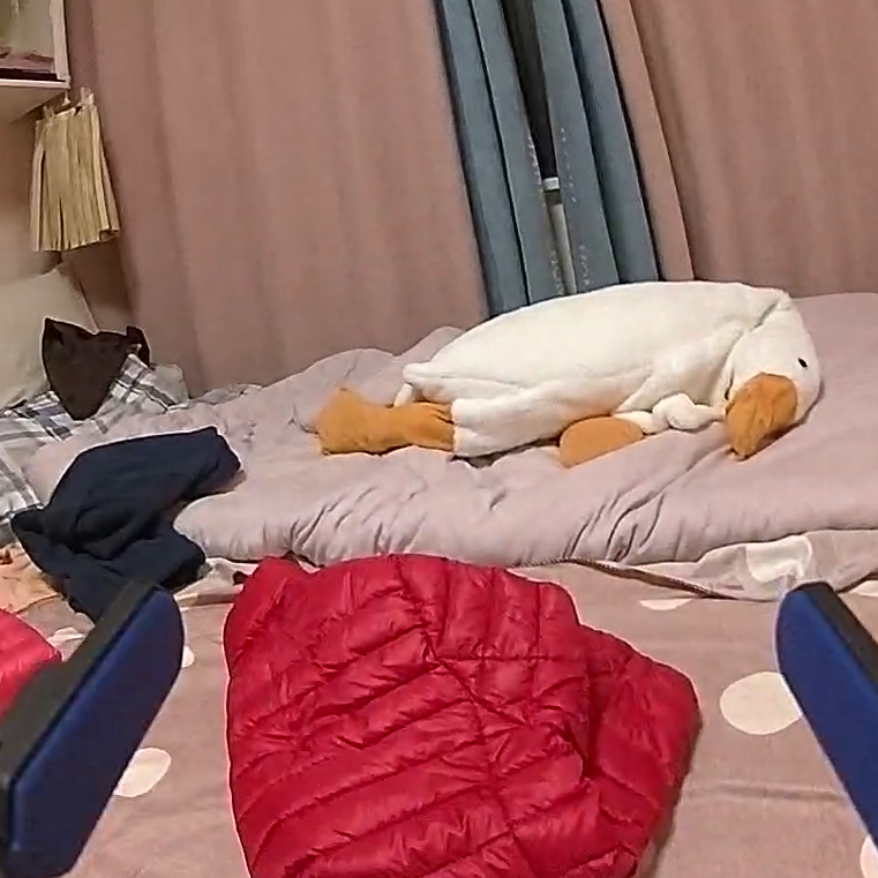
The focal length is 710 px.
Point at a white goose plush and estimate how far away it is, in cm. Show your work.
Location: (602, 368)
Edges: (405, 381), (818, 365)
Size in pixels = sqrt((818 - 405)^2 + (381 - 365)^2) = 413 px
Actual size: about 56.6 cm
Distance = focal length * actual size / size in pixels = 710 * 56.6 / 413 = 97.3 cm
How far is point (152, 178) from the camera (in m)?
1.716
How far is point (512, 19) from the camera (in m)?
1.450
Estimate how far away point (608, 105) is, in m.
1.374
